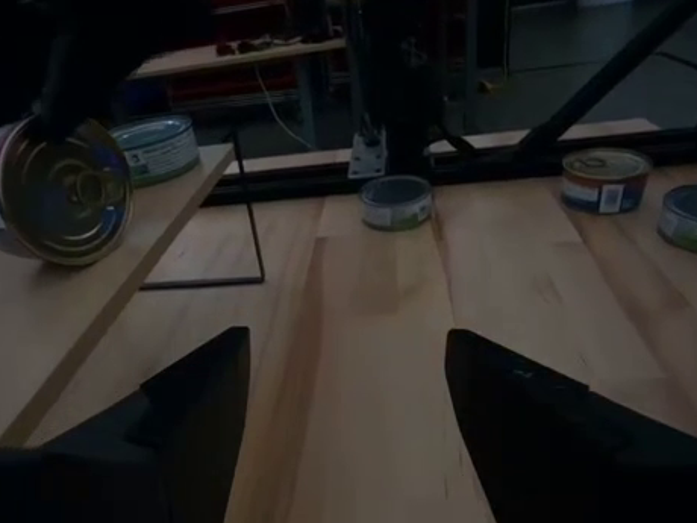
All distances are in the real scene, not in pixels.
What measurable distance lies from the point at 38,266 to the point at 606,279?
44.8 cm

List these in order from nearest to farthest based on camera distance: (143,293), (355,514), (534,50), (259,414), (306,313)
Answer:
(355,514), (259,414), (306,313), (143,293), (534,50)

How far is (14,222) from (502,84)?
12.483 feet

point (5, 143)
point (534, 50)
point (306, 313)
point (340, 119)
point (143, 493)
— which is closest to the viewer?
point (143, 493)

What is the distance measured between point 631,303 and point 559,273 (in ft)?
0.214

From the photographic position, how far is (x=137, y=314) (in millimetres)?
482

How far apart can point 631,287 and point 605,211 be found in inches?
5.25

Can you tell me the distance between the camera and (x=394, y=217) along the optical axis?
1.842 feet

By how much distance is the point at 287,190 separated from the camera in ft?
2.236

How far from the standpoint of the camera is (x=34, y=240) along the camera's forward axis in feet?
0.779

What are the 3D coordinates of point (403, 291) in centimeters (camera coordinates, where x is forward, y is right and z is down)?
(46.6, 5.1, 2.9)

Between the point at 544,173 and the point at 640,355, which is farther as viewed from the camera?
the point at 544,173

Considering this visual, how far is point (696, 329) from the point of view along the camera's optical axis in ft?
1.262

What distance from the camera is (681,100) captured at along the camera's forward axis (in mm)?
2793

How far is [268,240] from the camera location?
0.584 metres

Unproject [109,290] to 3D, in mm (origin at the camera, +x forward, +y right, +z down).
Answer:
(252, -127, 15)

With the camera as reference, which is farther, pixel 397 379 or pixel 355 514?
pixel 397 379

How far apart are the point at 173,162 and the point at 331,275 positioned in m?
0.196

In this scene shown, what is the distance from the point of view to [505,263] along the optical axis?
0.490 metres

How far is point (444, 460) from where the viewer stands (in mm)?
309

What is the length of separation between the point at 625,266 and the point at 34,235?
18.47 inches

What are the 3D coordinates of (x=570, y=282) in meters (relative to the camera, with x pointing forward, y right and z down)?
(0.451, 0.196, 0.019)

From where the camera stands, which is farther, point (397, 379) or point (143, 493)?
point (397, 379)
